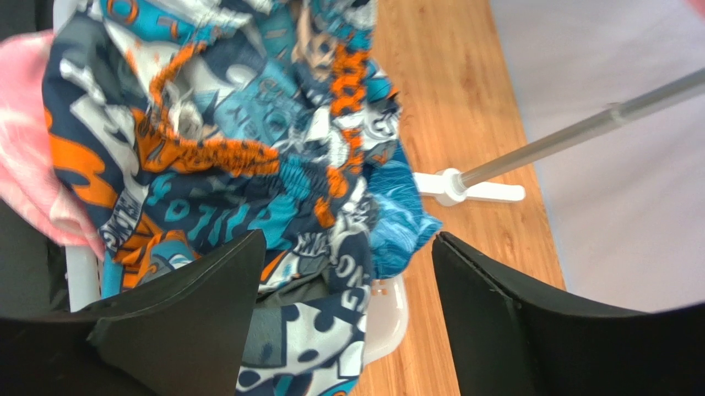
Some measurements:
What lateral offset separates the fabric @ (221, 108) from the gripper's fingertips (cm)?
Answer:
9.4cm left or so.
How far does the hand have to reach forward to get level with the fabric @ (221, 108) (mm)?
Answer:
Around 137mm to go.
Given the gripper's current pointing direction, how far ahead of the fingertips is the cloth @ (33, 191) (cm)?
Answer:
Approximately 4.9cm.
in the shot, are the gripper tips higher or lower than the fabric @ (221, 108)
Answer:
In the shot, the gripper tips appear lower than the fabric @ (221, 108).
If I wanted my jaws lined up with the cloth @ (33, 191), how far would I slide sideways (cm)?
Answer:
About 18.2cm left, I think.
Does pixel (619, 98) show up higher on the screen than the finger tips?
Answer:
Yes.
